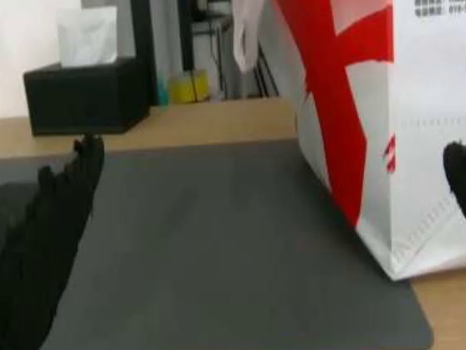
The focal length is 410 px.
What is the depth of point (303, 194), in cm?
49.0
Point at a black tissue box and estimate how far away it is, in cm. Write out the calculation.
Position in the image: (97, 100)
Edge pixels: (28, 103), (148, 92)
Size in the image = √((148 - 28)² + (103 - 92)²) = 121 px
True size ≈ 22.7 cm
Depth = focal length · true size / size in the image = 410 · 22.7 / 121 = 76.9 cm
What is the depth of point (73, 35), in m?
0.819
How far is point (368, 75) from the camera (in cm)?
31.4
